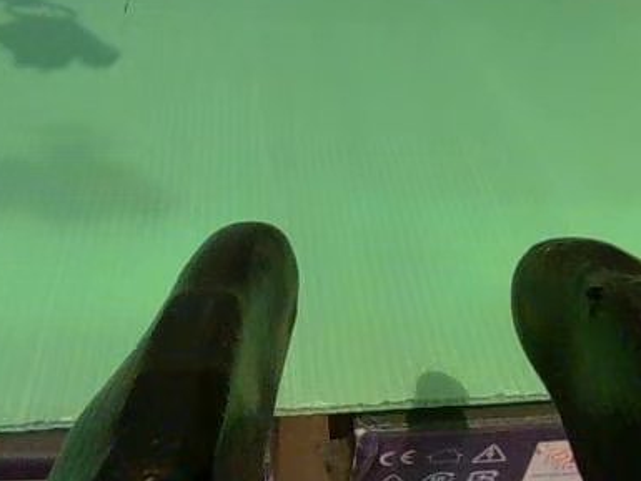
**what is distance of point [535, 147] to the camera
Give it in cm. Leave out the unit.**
24.5

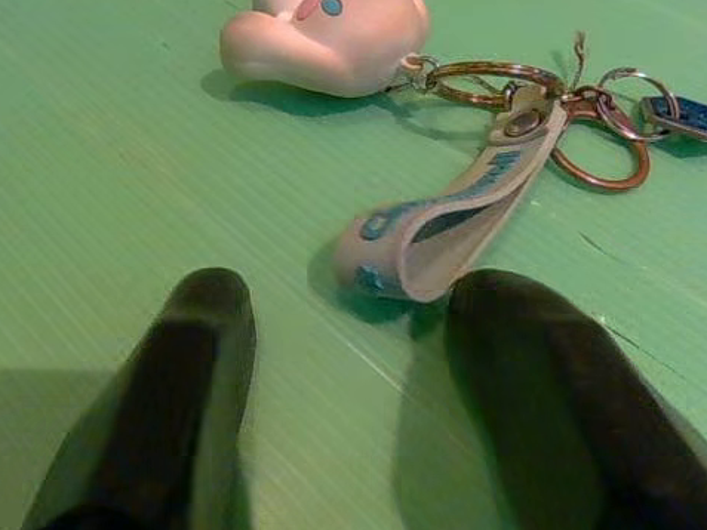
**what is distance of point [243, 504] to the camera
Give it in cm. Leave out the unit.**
9.2

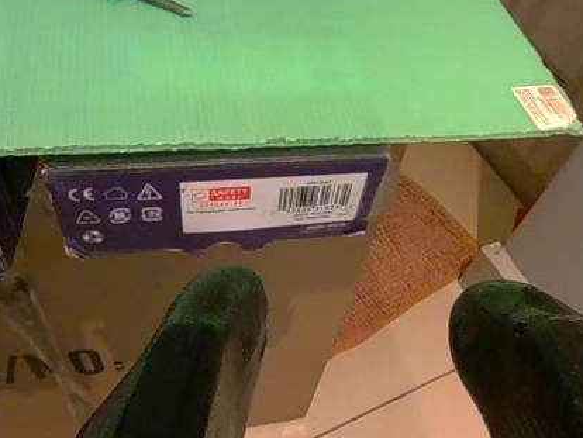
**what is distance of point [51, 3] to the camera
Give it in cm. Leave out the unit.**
26.3

